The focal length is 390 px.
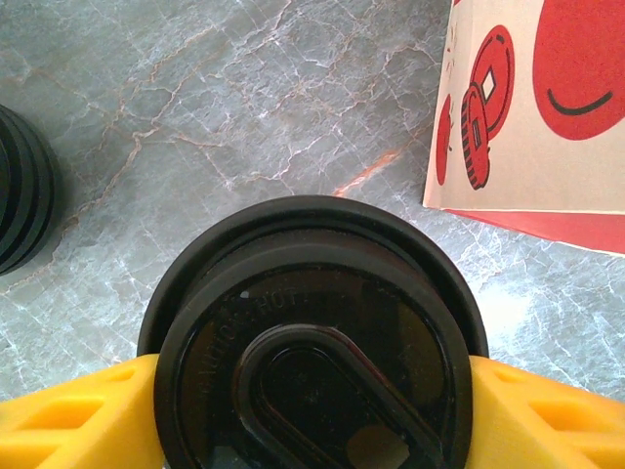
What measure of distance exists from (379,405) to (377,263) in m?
0.032

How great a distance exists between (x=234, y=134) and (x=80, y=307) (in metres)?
0.127

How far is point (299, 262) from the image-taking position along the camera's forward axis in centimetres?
8.1

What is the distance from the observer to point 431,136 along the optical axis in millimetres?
197

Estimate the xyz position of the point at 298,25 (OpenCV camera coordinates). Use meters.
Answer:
(-0.005, -0.106, 0.194)

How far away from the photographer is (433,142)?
7.70 inches

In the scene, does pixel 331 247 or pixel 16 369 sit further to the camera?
pixel 16 369

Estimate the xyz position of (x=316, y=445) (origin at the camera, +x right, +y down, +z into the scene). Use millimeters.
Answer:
(2, 47, 85)

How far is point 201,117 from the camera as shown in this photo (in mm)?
199

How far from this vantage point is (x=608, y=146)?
0.075 metres

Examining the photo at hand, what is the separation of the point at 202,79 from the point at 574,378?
0.834ft

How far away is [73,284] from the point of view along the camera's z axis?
0.682 feet

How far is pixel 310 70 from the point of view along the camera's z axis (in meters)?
0.195

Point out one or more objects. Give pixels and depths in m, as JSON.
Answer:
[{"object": "lidded takeout coffee", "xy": [312, 362], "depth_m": 0.085}]

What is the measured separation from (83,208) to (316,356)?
0.576 ft

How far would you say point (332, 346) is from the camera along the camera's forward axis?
0.270ft

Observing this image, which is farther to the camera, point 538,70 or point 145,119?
point 145,119

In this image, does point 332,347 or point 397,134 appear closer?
point 332,347
